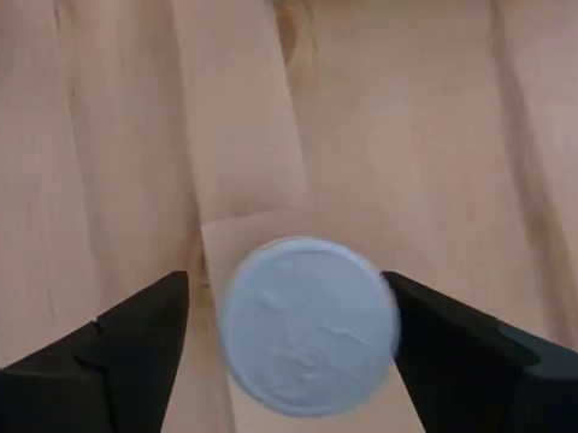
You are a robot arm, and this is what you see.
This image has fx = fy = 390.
Please verify whether the lens is less than 300 mm from the point at <33, 140>. Yes.
the depth at the point at <111, 218>? Use mm. Somewhere near 153 mm.
How far does the camera sit from the point at <435, 122>? Use mm. The camera is 165 mm from the point at <435, 122>.
